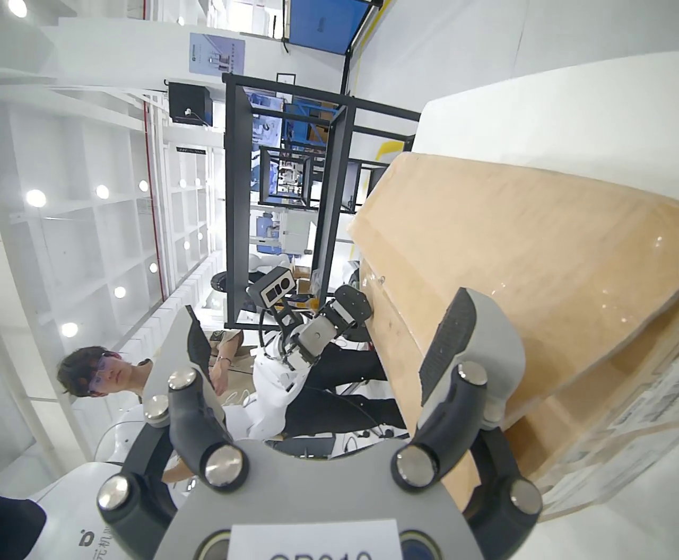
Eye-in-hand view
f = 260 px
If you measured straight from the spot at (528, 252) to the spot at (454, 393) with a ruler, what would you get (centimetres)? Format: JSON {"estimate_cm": 9.2}
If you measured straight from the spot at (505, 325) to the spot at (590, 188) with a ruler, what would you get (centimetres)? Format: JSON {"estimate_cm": 9.0}
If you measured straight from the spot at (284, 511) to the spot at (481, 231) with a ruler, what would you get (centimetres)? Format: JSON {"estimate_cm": 15.9}
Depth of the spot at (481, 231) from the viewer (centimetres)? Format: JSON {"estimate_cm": 14.8}
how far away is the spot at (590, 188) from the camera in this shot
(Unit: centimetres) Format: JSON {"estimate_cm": 10.6}
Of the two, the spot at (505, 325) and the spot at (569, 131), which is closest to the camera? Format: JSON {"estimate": "spot at (505, 325)"}
